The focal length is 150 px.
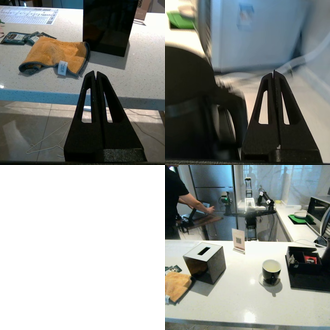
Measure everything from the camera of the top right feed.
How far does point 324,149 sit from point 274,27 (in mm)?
404

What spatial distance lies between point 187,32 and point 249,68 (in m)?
0.492

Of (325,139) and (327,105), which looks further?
(327,105)

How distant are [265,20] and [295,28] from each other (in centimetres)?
13.4

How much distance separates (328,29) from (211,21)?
0.384 m

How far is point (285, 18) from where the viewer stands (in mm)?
500

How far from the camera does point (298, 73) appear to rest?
0.634 metres

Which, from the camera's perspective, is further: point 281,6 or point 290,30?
point 290,30

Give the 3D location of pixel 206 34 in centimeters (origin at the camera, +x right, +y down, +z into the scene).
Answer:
(-14.9, -17.5, 54.8)

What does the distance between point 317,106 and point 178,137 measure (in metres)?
0.431

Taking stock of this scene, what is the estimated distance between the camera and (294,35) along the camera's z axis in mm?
557

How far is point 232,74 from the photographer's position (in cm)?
54.9

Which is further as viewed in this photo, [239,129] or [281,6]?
[281,6]

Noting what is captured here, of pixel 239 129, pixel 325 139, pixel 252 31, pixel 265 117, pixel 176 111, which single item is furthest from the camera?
pixel 252 31

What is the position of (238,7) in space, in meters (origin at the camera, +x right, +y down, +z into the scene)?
(-0.027, -0.216, 0.427)

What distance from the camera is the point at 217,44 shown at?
0.469m

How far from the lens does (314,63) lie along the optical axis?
0.565 meters

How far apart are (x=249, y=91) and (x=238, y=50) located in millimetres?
146

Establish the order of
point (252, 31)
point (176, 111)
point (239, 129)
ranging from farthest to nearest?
point (252, 31)
point (239, 129)
point (176, 111)

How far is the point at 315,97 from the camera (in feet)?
1.719

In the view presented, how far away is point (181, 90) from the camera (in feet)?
0.616

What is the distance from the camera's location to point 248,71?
1.883 feet

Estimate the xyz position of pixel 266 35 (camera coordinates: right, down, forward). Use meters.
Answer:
(0.066, -0.166, 0.511)
